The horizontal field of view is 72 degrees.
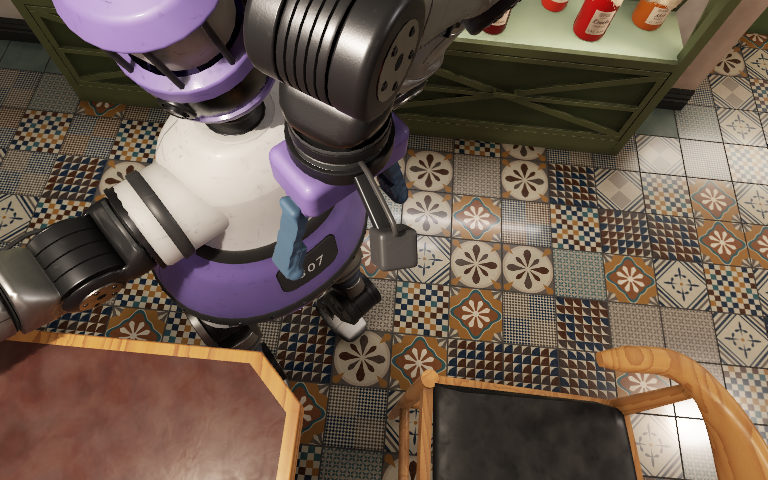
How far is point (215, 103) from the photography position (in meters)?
0.525

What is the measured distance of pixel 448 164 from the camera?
7.274 ft

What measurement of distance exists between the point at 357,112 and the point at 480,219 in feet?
6.256

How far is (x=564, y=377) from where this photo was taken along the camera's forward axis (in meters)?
1.868

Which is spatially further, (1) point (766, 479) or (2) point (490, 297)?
(2) point (490, 297)

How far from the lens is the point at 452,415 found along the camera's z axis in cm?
101.8

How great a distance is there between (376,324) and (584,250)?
0.876 m

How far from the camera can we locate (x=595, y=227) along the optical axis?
2.131 m

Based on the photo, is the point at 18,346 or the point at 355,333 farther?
the point at 355,333

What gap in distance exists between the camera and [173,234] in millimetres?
656

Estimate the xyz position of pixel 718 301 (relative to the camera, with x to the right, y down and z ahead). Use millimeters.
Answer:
(1280, 235, 2025)

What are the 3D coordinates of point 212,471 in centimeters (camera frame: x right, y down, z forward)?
(-21.6, 29.2, 66.7)

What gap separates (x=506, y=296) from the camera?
6.509ft

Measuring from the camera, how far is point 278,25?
0.240 meters

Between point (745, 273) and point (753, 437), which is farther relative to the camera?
point (745, 273)

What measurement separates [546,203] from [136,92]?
1.740 meters

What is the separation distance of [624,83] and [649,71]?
0.290ft

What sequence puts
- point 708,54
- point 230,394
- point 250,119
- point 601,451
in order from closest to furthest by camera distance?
point 250,119 < point 230,394 < point 601,451 < point 708,54

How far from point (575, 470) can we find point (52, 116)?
232.2 cm

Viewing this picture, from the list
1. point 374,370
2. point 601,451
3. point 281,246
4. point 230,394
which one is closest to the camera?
point 281,246

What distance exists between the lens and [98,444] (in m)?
0.672

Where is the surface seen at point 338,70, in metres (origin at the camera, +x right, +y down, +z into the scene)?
(-0.020, -0.076, 0.236)

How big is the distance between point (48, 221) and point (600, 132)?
218.8cm
